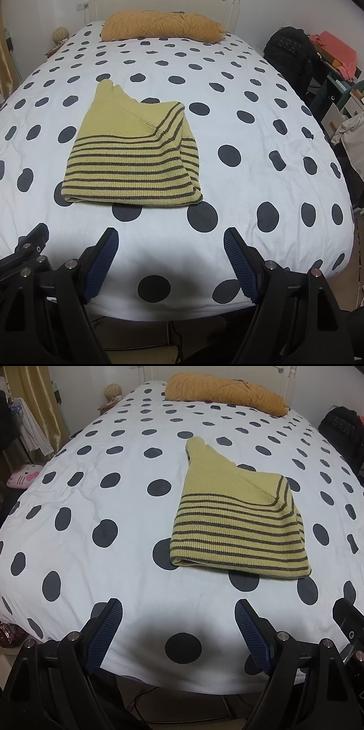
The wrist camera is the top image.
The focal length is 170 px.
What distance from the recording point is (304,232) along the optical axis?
337 millimetres

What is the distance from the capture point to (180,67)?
2.053ft

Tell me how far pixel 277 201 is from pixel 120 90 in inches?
21.38

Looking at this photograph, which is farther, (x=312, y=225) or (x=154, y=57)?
(x=154, y=57)

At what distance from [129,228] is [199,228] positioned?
5.25 inches

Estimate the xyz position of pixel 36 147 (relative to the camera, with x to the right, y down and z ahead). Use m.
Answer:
(-0.414, -0.103, 0.356)

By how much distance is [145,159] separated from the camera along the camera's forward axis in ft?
1.059

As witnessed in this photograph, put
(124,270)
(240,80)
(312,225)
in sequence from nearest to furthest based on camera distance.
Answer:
1. (124,270)
2. (312,225)
3. (240,80)

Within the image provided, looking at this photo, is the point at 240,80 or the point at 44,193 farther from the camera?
the point at 240,80

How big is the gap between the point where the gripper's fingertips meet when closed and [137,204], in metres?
0.197

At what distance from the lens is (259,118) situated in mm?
516

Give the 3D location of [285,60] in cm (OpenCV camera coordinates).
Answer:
(100.3, -115.1, 111.7)

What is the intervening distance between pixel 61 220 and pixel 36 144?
0.267 meters

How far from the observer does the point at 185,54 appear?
28.78 inches

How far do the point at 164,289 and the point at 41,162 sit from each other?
423mm

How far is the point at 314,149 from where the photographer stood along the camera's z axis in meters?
0.481

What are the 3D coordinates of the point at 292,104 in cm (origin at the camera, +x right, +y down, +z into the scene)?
(50.2, -34.5, 59.9)

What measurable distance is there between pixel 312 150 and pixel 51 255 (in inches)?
31.45

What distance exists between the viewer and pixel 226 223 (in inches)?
13.10

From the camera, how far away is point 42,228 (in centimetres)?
12.1

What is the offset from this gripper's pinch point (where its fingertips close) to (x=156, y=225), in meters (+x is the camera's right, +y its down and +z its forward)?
(-0.041, 0.044, 0.186)

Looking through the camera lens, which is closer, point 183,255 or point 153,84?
point 183,255

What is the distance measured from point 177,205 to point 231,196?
4.69 inches

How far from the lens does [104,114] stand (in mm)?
364

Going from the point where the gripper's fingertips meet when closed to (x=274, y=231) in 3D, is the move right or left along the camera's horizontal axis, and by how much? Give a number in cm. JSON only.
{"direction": "right", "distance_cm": 21.3}

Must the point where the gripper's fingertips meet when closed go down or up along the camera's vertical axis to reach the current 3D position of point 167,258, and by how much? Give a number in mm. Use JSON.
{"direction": "down", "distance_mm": 99}

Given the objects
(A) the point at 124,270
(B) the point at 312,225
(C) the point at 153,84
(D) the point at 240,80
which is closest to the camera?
(A) the point at 124,270
